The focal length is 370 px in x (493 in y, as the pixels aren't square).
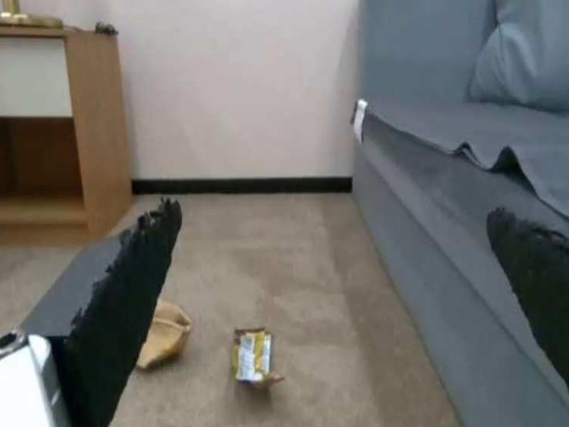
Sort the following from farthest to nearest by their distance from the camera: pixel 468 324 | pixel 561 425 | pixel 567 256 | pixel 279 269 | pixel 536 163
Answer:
pixel 279 269 > pixel 468 324 > pixel 536 163 > pixel 561 425 > pixel 567 256

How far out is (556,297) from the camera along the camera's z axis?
0.089 metres

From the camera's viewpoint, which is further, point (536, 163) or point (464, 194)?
point (464, 194)

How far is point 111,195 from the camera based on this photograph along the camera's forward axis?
1208 millimetres

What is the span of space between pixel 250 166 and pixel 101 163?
1.725ft

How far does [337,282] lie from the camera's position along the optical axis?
36.76 inches

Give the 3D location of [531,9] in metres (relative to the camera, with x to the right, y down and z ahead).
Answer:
(0.695, -0.430, 1.006)

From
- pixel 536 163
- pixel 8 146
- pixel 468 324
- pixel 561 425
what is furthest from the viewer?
pixel 8 146

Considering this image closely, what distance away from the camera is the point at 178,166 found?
4.740ft

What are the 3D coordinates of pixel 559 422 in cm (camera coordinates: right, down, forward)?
(25.3, 14.4, 32.5)

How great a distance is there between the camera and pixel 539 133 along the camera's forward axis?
2.031ft

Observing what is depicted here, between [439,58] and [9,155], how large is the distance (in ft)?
4.820

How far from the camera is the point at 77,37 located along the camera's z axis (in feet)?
3.340

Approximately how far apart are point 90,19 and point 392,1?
1043 millimetres

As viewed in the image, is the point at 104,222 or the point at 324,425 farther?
the point at 104,222

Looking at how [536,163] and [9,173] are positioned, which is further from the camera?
[9,173]

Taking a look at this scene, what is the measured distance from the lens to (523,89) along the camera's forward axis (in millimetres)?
996

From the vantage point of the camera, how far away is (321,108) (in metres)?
1.418

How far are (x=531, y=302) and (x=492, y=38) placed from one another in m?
1.275

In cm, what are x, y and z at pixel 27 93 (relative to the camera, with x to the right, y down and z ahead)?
(-66.2, -23.2, 98.8)

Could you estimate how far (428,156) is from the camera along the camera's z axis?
0.622 metres

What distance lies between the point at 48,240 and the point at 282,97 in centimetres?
83.3

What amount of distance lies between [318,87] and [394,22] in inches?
12.80
